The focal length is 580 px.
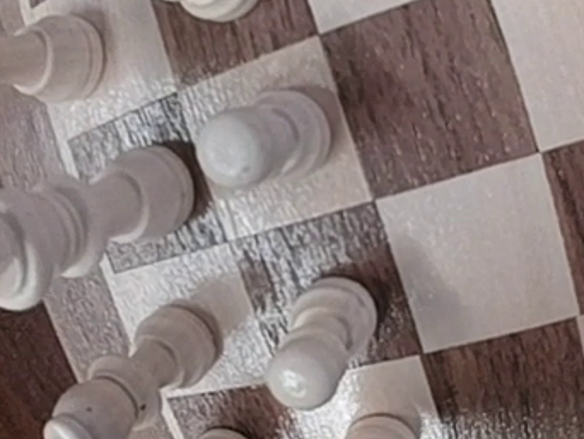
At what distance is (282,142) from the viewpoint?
0.085 meters

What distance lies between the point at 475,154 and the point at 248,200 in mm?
42

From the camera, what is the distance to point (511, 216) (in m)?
0.094

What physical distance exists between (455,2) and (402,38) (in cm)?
1.1

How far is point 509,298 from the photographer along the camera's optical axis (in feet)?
0.319

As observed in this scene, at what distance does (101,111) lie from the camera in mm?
114

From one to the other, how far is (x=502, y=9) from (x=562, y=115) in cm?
2.0

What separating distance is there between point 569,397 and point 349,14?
8.1cm

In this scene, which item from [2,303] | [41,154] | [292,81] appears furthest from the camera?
[41,154]

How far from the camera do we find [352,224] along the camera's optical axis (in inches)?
4.06

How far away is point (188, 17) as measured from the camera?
104 mm

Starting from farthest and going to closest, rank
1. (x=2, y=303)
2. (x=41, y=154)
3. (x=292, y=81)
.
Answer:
(x=41, y=154), (x=292, y=81), (x=2, y=303)

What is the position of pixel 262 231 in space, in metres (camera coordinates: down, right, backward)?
(0.002, -0.006, -0.109)

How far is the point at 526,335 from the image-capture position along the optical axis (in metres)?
0.098

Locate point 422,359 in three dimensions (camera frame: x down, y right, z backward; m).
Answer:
(0.026, 0.024, -0.105)

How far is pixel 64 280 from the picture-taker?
0.128 metres

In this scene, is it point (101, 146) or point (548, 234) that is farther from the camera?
point (101, 146)

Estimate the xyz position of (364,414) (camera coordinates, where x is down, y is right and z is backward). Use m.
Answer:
(0.039, 0.014, -0.112)

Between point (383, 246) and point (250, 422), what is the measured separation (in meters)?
0.051

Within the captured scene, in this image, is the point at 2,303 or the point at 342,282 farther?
the point at 342,282

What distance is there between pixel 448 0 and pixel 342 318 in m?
0.056

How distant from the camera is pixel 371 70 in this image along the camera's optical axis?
0.314 feet

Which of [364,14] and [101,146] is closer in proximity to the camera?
[364,14]
